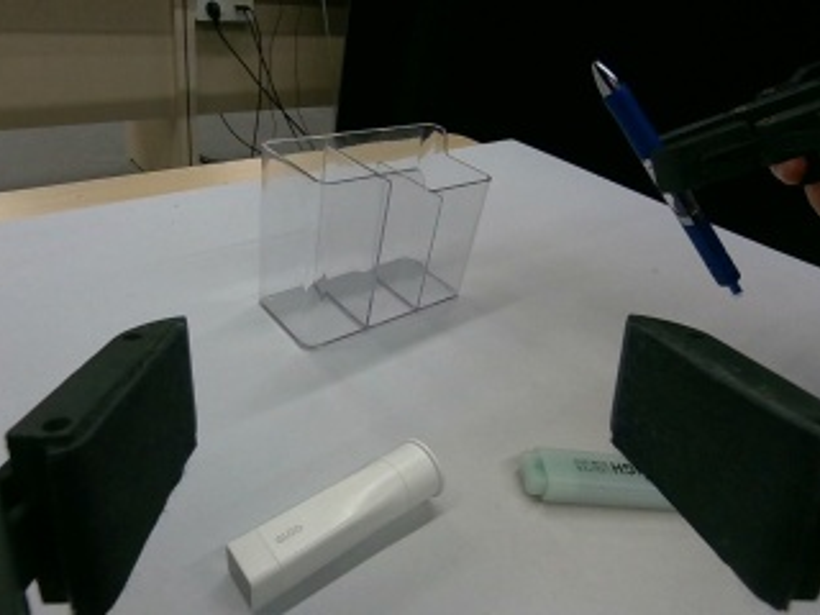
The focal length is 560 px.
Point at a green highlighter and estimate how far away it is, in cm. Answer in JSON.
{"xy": [593, 477], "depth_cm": 24.5}
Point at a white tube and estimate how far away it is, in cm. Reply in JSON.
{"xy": [336, 518], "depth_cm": 20.5}
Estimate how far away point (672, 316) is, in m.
0.397
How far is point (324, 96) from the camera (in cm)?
192.2
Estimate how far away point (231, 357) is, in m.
0.302
